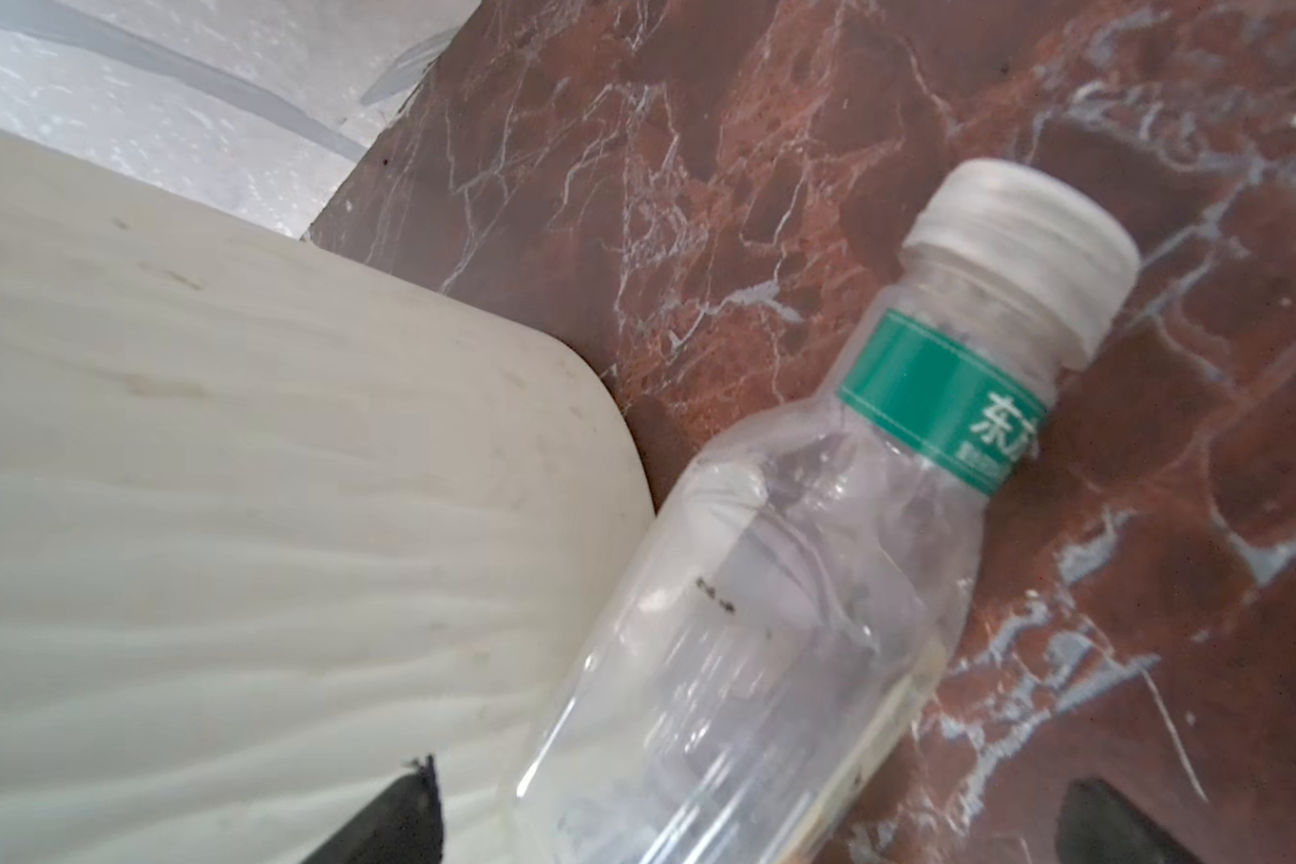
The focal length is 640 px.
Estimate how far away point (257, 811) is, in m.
0.110
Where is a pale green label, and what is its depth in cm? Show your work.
Location: (919, 385)
Edge pixels: (863, 348), (1023, 452)
Apparent span = √((1023 − 863)² + (452 − 348)²) = 191 px
Actual span ≈ 3.4 cm
Depth = focal length × actual span / apparent span = 640 × 3.4 / 191 = 11.4 cm
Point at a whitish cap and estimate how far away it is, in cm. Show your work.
Location: (1001, 215)
Edge pixels: (943, 182), (1117, 310)
Apparent span = √((1117 − 943)² + (310 − 182)²) = 216 px
Actual span ≈ 3.8 cm
Depth = focal length × actual span / apparent span = 640 × 3.8 / 216 = 11.3 cm
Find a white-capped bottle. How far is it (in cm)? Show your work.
Location: (773, 639)
Edge pixels: (666, 501), (946, 662)
Apparent span = √((946 − 666)² + (662 − 501)²) = 323 px
Actual span ≈ 6.0 cm
Depth = focal length × actual span / apparent span = 640 × 6.0 / 323 = 11.9 cm
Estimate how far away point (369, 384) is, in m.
0.148
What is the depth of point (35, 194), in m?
0.116
